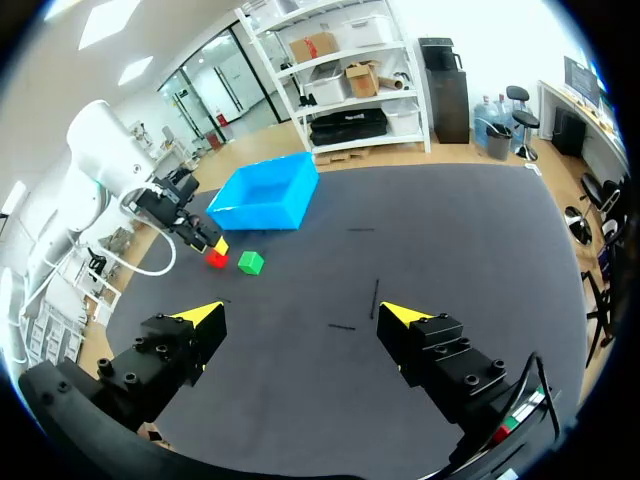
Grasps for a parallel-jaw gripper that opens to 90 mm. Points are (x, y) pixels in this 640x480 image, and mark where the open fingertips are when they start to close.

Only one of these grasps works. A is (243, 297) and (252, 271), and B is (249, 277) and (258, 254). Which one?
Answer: B

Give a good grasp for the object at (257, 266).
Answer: [[248, 284], [262, 248]]

